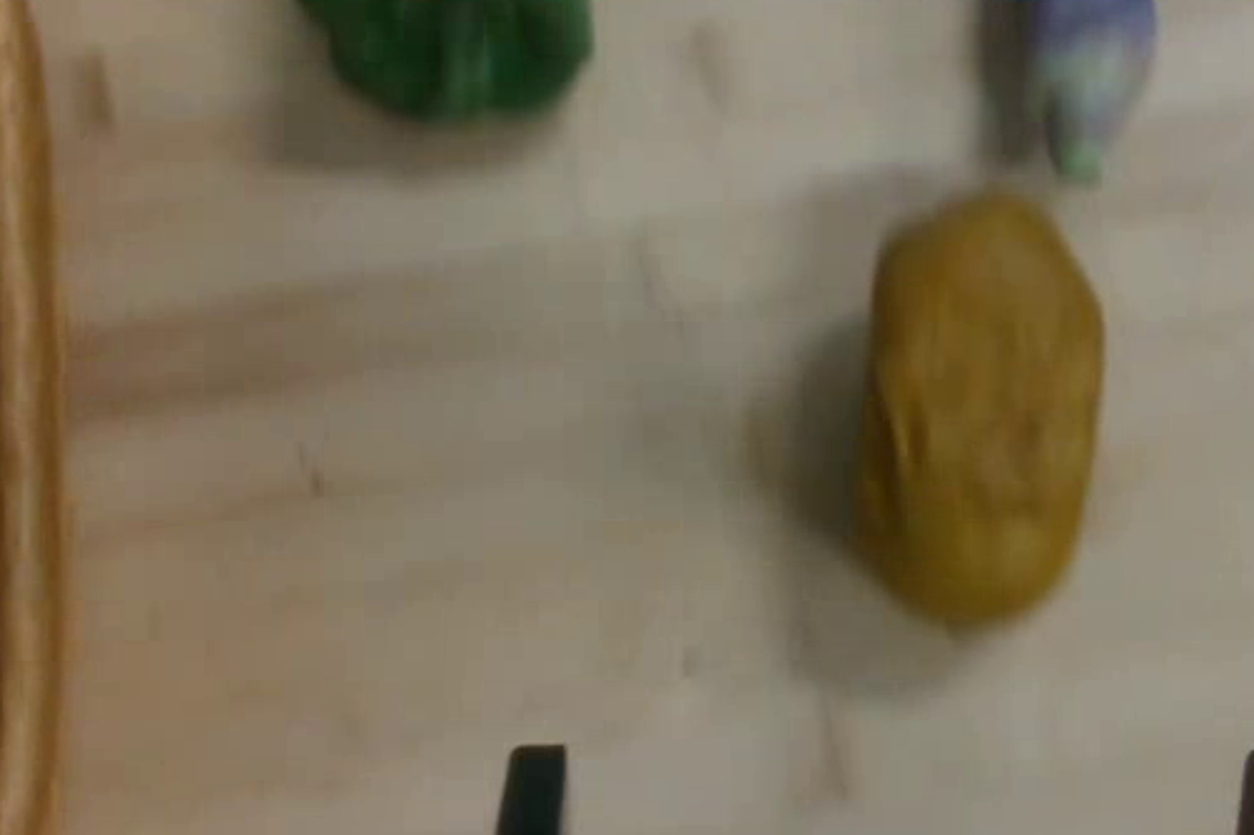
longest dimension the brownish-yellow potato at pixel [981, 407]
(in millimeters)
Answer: It's 94 mm long.
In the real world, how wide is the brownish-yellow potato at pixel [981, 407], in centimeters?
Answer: Something like 4.7 cm.
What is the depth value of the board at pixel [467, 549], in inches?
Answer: About 14.0 in.
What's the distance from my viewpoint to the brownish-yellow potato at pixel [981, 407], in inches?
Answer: It's about 12.1 in away.
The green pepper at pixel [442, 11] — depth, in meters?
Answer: I'd say 0.340 m.
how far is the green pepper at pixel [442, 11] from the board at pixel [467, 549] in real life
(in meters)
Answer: Just about 0.123 m.
